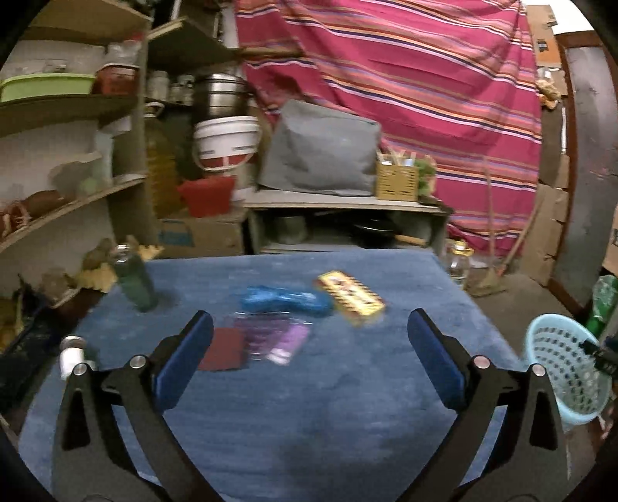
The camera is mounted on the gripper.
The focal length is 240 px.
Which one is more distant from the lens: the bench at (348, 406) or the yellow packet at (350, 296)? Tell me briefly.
I think the yellow packet.

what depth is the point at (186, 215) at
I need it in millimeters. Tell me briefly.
It's 826 millimetres away.

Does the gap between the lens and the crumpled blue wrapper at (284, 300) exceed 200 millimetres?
Yes.

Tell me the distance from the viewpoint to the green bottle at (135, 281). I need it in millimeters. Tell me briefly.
It's roughly 302 millimetres from the lens.

